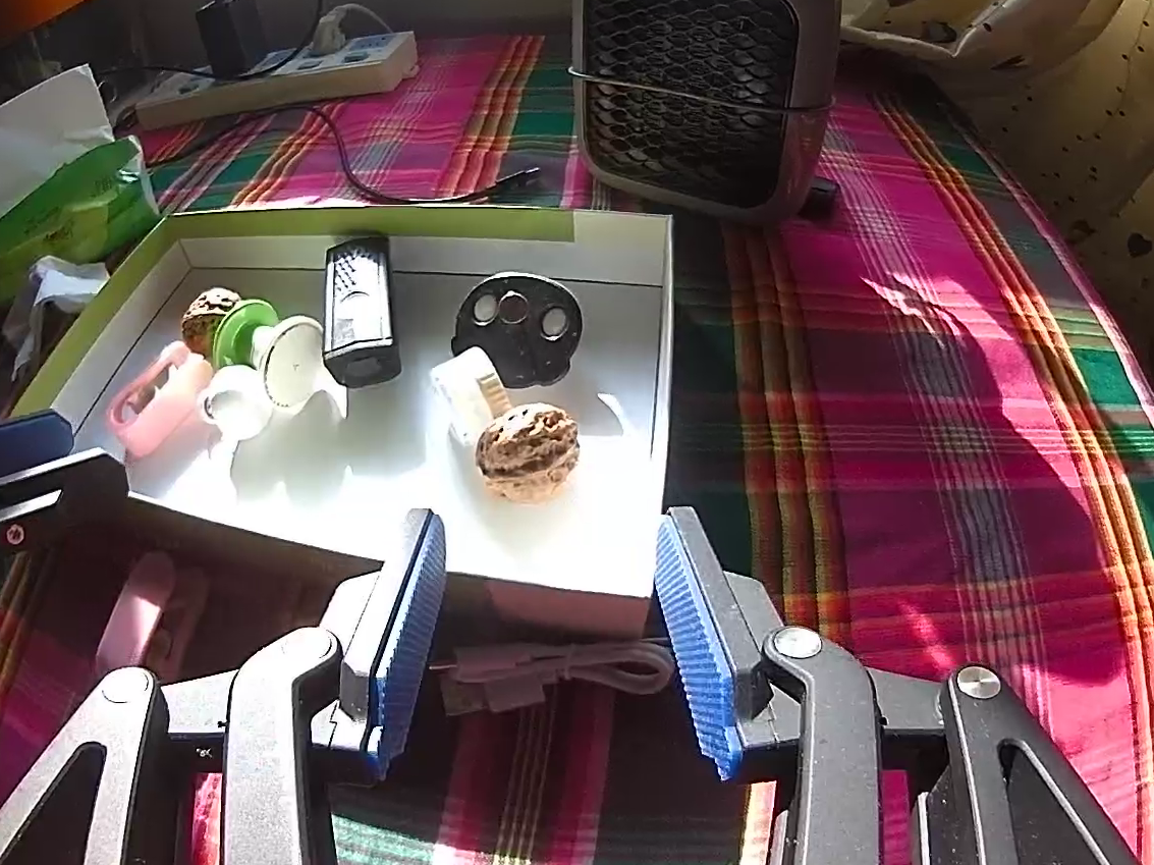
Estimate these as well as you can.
camera depth of the walnut seen at <529, 448> (centimeters) = 17.2
breadth of the walnut seen at <529, 448> (centimeters) = 2.9
